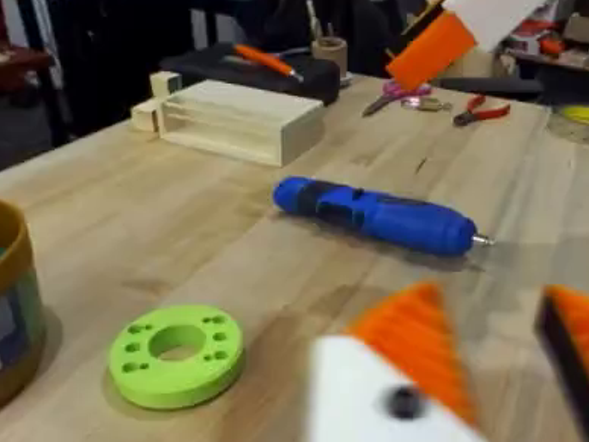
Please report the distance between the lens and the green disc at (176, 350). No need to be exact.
394 millimetres.

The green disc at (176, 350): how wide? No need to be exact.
83 millimetres.

